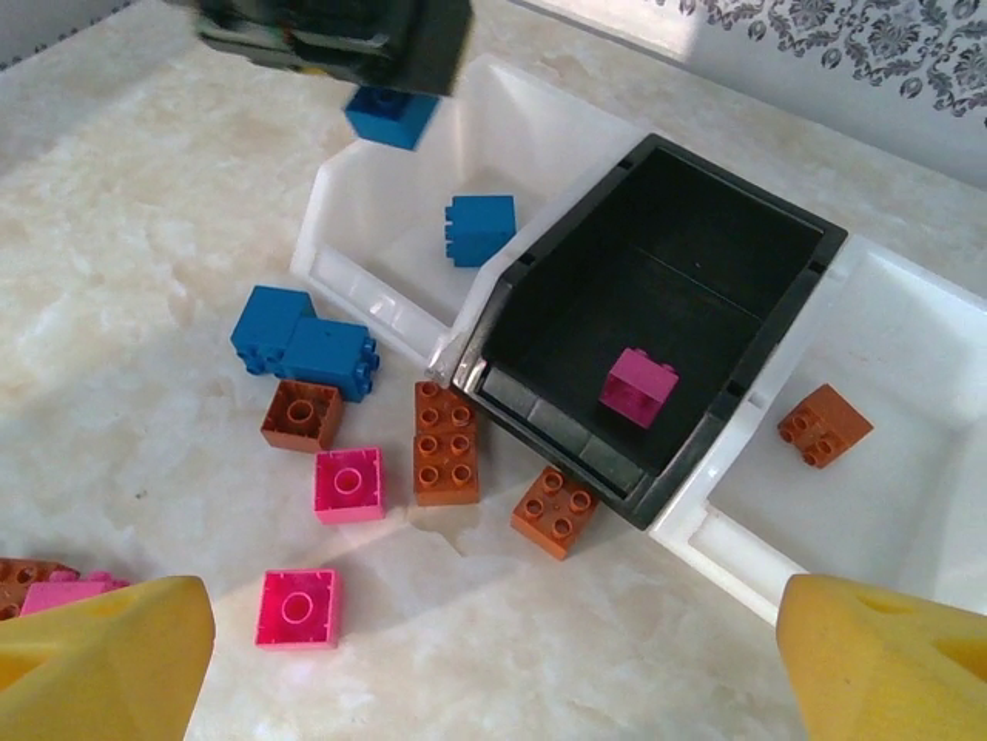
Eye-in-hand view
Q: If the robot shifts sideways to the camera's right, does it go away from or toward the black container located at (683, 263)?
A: toward
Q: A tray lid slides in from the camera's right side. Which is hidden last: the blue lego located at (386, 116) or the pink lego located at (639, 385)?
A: the blue lego
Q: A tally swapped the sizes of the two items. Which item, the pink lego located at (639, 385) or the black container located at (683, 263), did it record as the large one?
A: the pink lego
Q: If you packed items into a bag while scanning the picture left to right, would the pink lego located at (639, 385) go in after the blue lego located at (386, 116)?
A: yes
